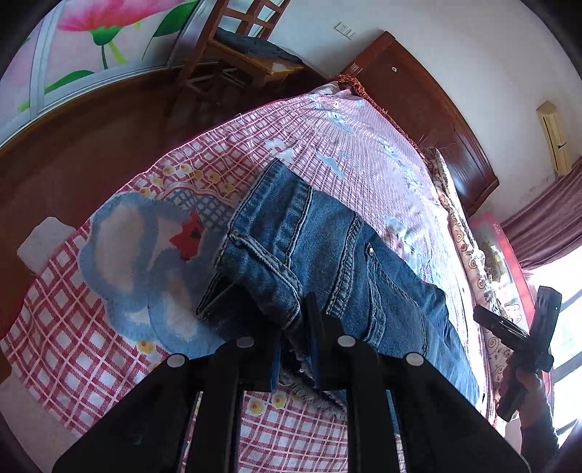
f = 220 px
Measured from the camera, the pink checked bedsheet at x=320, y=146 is 34.7 cm away.
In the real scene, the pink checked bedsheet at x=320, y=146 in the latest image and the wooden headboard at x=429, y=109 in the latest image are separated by 171.0 cm, point to point.
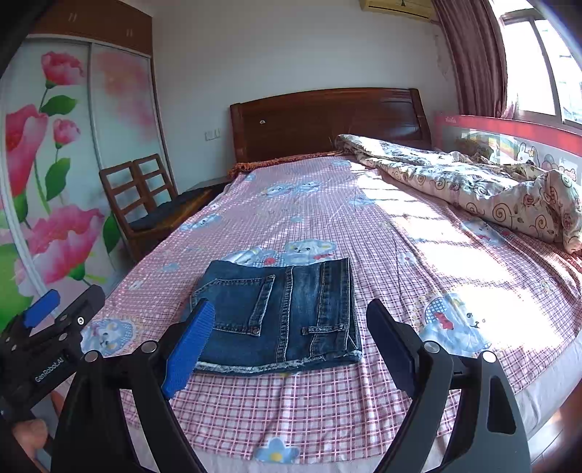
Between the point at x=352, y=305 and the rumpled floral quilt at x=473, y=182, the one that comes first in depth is the point at x=352, y=305.
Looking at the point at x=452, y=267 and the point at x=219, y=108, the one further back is the point at x=219, y=108.
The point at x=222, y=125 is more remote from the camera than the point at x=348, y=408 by 162.3 cm.
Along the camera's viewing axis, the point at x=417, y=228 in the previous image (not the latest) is 48.3 cm out.
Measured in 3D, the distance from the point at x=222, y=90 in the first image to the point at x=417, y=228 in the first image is 114.8 cm.
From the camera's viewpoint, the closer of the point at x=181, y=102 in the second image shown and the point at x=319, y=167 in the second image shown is the point at x=319, y=167 in the second image shown.
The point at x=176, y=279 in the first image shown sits 11.7 cm from the camera.
